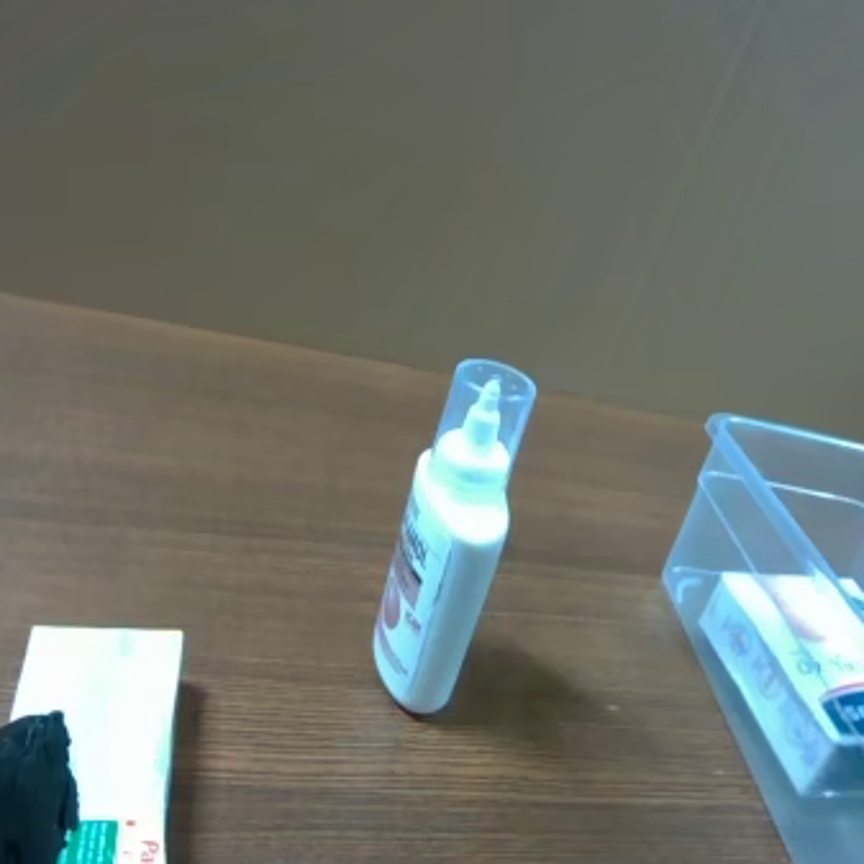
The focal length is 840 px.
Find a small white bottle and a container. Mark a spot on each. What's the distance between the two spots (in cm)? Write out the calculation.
Small white bottle: at (457, 521), depth ~ 28.8 cm
Container: at (816, 498), depth ~ 46.4 cm
Offset in the image plane ~ 19.6 cm
Depth offset = 46.4 - 28.8 = 17.6 cm
Straight-line distance = sqrt(offset in the image plane**2 + depth offset**2) = sqrt(19.6**2 + 17.6**2) = 26.3 cm
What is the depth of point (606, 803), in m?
0.32
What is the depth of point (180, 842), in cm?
25.9
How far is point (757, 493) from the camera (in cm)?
37.0
